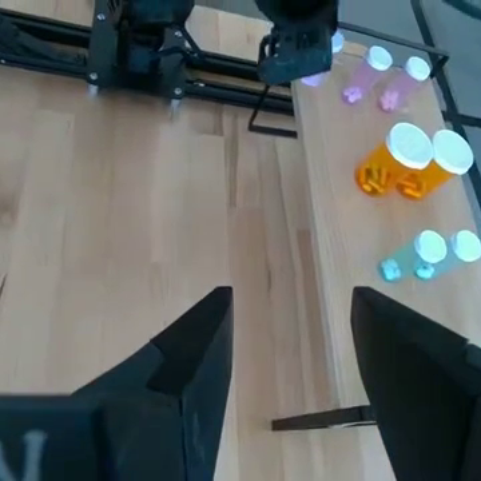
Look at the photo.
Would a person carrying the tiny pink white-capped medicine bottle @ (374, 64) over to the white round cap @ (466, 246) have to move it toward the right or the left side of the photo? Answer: right
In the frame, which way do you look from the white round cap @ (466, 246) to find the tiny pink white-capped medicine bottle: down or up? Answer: up
